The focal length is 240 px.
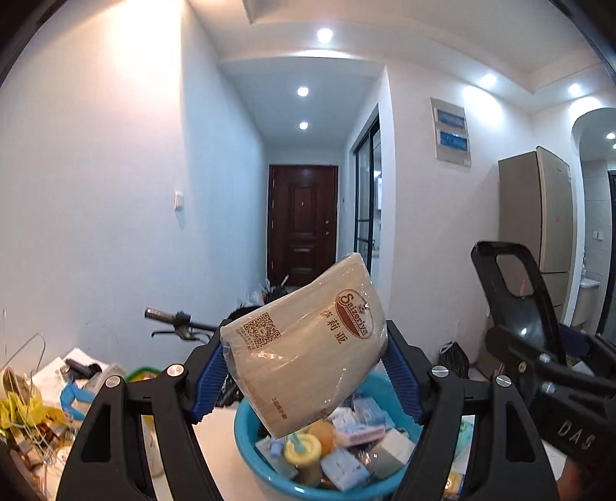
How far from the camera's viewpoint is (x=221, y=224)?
5.960 ft

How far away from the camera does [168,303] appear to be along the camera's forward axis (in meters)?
1.03

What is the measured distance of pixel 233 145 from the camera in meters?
1.90

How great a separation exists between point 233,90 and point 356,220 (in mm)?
2050

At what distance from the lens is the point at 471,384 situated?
0.208 feet

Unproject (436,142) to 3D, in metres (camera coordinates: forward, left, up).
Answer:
(1.269, -0.859, 0.785)

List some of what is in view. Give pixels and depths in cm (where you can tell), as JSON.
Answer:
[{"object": "white napkin pack", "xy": [304, 347], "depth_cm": 8.8}, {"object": "bicycle handlebar", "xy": [173, 320], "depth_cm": 60.1}, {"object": "blue basin", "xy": [266, 470]}]

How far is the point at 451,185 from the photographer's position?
4.317ft

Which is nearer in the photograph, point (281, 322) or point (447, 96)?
point (281, 322)

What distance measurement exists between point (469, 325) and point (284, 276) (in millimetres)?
3095

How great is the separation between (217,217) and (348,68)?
1.54 m

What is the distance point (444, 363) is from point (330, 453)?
1.52 m

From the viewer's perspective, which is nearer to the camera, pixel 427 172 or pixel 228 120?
pixel 427 172

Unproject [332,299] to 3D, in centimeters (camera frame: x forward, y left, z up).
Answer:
(9.7, -1.0, -1.6)

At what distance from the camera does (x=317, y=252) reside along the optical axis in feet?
13.23

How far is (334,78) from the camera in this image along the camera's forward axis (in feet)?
5.12

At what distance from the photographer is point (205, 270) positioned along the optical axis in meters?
1.53

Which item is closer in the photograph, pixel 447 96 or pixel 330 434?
pixel 330 434
